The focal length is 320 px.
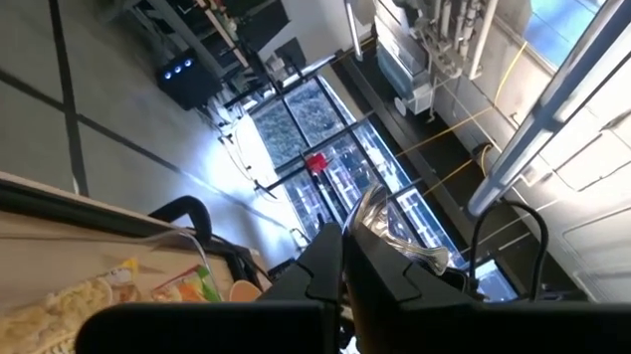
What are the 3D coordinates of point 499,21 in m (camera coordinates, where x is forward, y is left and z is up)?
(2.930, -1.678, 1.422)

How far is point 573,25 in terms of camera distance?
2267 mm

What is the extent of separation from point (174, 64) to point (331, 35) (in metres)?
2.605

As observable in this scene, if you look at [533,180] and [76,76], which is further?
[533,180]

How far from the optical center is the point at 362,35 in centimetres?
508.8

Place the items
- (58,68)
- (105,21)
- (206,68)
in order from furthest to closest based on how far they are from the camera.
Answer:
1. (206,68)
2. (105,21)
3. (58,68)

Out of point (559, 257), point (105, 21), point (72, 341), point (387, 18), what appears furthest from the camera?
point (387, 18)

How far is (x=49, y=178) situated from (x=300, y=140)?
3729 mm

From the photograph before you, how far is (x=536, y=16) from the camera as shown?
8.262ft

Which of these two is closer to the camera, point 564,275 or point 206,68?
point 206,68

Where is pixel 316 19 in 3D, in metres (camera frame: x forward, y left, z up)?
(4.675, -0.022, 2.280)

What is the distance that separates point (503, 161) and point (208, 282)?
9.143ft

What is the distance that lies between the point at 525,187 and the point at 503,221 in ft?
2.003

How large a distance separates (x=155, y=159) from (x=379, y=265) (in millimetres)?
2614

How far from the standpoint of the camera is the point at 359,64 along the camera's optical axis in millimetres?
5300

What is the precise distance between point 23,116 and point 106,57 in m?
1.284

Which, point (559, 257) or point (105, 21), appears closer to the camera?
point (105, 21)

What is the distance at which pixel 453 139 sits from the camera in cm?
466.8

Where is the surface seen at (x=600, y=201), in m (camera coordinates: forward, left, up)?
(2.927, -2.628, -0.226)

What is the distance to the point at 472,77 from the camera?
3.500m

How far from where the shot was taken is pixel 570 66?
5.032ft

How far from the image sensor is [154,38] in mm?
3499

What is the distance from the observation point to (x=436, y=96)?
472.7 centimetres
